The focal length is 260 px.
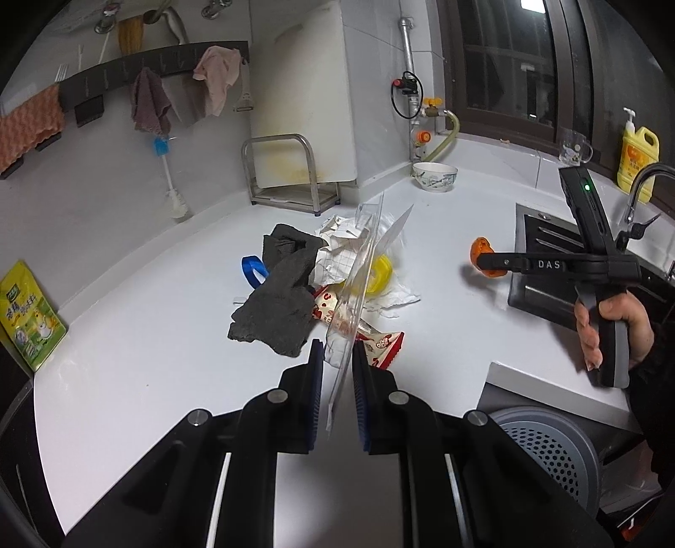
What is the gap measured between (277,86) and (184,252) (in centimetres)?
39.4

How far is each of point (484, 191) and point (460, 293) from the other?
18.73 inches

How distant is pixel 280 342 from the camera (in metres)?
0.248

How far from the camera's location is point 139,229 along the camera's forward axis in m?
0.401

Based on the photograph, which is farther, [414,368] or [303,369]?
[414,368]

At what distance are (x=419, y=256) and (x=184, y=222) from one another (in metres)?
0.478

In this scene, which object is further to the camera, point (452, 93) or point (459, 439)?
point (452, 93)

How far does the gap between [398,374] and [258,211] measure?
1.605ft

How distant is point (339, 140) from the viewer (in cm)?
40.4

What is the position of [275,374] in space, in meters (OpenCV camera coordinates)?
(-0.059, 0.087, 0.230)

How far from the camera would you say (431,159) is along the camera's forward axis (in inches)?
25.49

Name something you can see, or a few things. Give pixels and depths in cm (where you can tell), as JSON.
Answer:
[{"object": "packet", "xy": [380, 347], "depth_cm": 21.2}, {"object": "bin", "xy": [547, 447]}]

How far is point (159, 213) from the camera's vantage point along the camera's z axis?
1.406 ft

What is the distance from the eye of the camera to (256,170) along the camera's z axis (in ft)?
1.818

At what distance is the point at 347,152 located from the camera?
409mm

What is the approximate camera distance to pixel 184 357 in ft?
0.809

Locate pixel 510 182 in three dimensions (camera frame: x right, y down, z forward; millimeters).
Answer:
(483, -281, 565)

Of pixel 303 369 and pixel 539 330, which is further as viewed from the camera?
pixel 539 330
